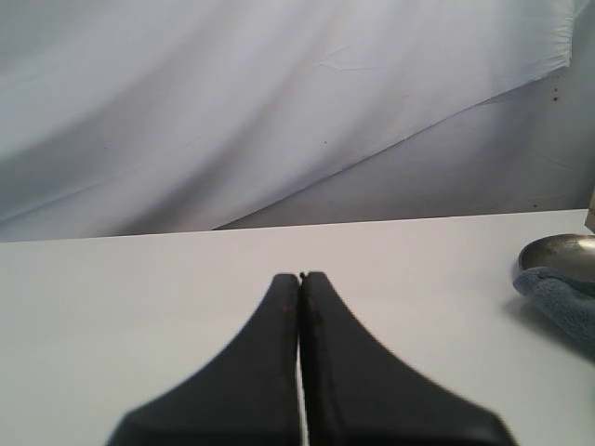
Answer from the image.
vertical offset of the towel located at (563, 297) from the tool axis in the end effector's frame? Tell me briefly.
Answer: You'd move 11.5 centimetres down.
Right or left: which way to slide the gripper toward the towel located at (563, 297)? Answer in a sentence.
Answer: From the hand's current position, the towel located at (563, 297) is to the right.
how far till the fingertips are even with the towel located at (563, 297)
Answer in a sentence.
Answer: Moving straight along its axis, the tool tip reaches the level of the towel located at (563, 297) after 19.5 centimetres.
